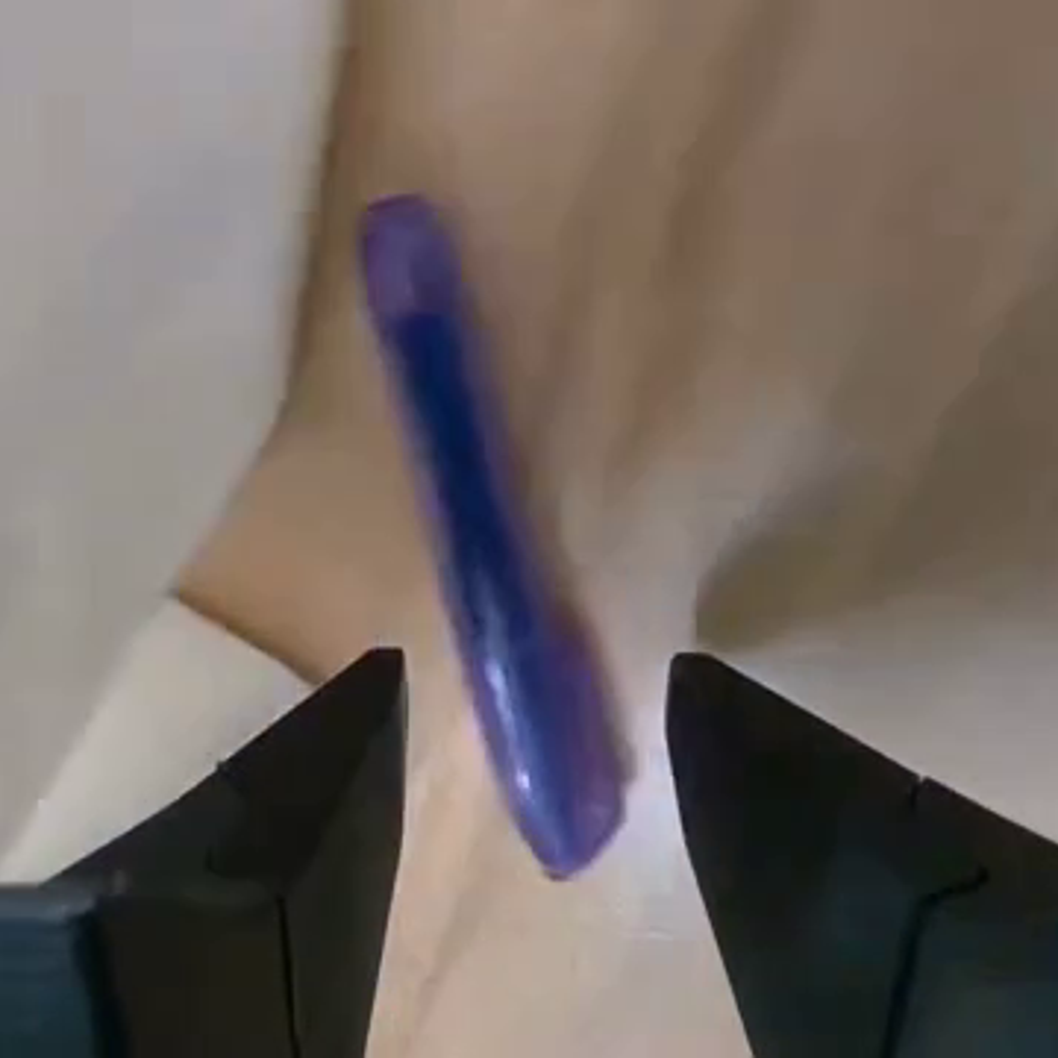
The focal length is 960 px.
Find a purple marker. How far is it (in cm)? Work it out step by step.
Position in the image: (477, 527)
Endpoints: (396, 197), (590, 863)
Size in pixels = sqrt((590 - 396)^2 + (863 - 197)^2) = 694 px
Physical size: about 8.8 cm
Distance from the camera = focal length * physical size / size in pixels = 960 * 8.8 / 694 = 12.2 cm
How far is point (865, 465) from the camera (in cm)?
9.6
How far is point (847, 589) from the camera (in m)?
0.103
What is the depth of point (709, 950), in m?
0.136
